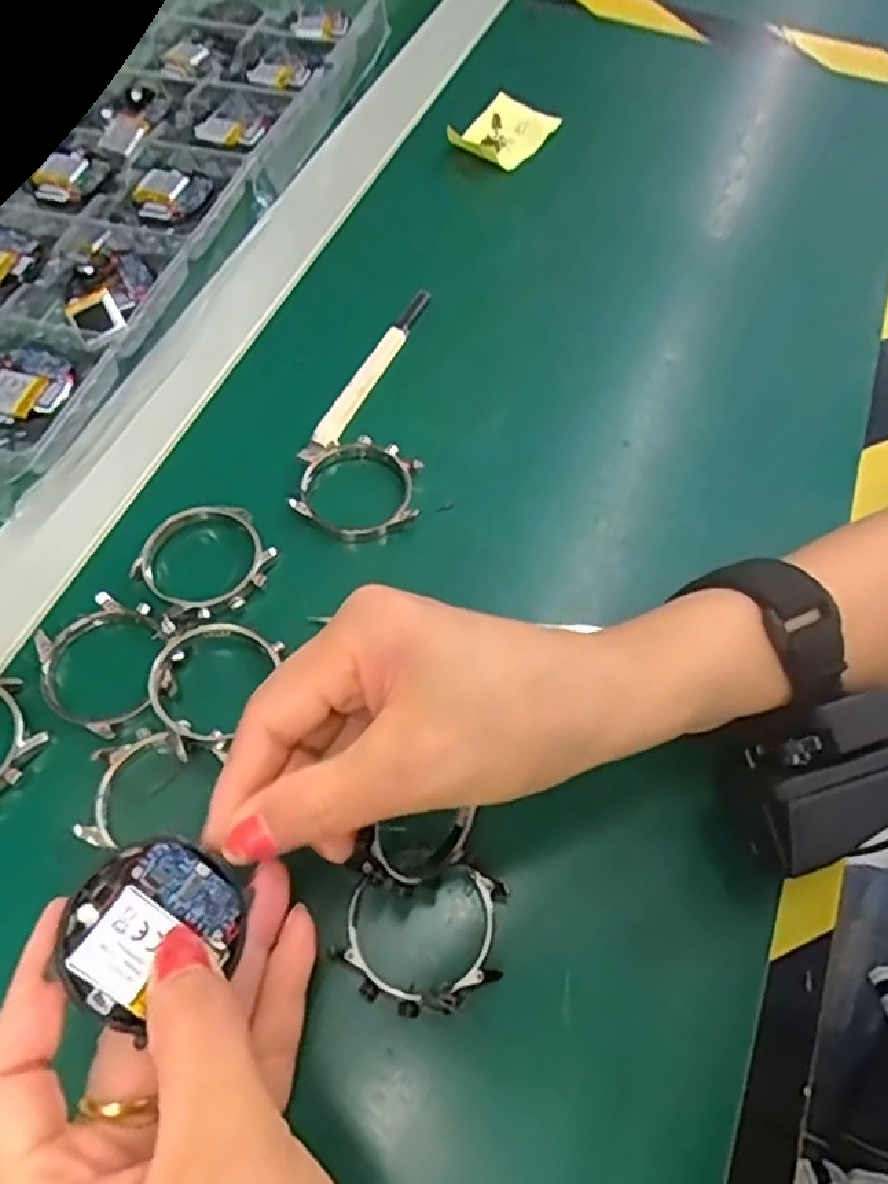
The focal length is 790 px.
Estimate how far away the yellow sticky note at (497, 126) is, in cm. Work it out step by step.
Opposite edges: (446, 134), (561, 119)
Actual size ≈ 6.7 cm
Apparent size = √((561 − 446)² + (134 − 119)²) = 116 px
Depth = focal length × actual size ÷ apparent size = 790 × 6.7 ÷ 116 = 45.6 cm
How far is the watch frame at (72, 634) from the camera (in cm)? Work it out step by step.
Opposite edges: (144, 603), (101, 739)
Actual size ≈ 5.3 cm
Apparent size = √((144 − 101)² + (739 − 603)²) = 143 px
Depth = focal length × actual size ÷ apparent size = 790 × 5.3 ÷ 143 = 29.3 cm
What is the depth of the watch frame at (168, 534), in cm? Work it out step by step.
Opposite edges: (157, 599), (247, 510)
Actual size ≈ 5.0 cm
Apparent size = √((247 − 157)² + (599 − 510)²) = 127 px
Depth = focal length × actual size ÷ apparent size = 790 × 5.0 ÷ 127 = 31.1 cm
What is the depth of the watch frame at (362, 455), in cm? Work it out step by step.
Opposite edges: (287, 498), (413, 498)
Actual size ≈ 5.3 cm
Apparent size = 413 − 287 = 126 px
Depth = focal length × actual size ÷ apparent size = 790 × 5.3 ÷ 126 = 33.2 cm
